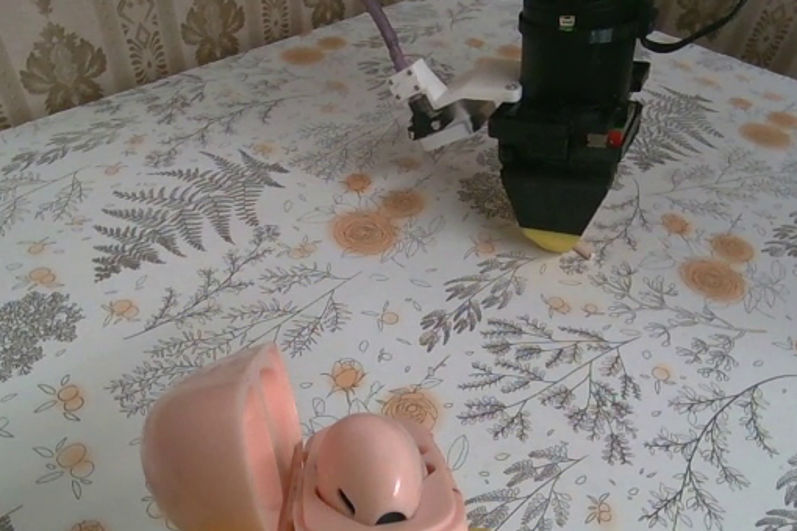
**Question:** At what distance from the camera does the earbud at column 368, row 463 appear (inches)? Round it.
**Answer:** 3 in

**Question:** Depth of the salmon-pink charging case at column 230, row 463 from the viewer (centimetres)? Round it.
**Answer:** 6 cm

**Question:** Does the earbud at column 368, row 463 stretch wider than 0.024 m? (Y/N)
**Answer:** N

